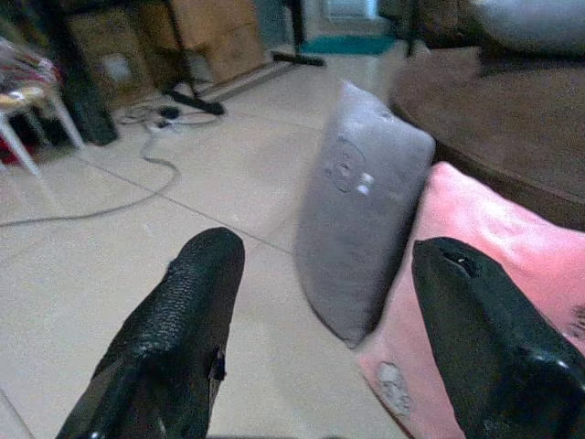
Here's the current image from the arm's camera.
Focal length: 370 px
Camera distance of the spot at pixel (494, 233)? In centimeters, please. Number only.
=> 41.1
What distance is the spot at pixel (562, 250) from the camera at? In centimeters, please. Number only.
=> 37.1
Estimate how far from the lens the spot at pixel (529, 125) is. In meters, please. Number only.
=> 0.452
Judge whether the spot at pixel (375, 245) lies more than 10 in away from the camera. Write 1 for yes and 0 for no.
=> 1
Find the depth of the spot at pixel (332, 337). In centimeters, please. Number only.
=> 72.0
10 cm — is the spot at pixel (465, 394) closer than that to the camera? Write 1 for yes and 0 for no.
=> 1
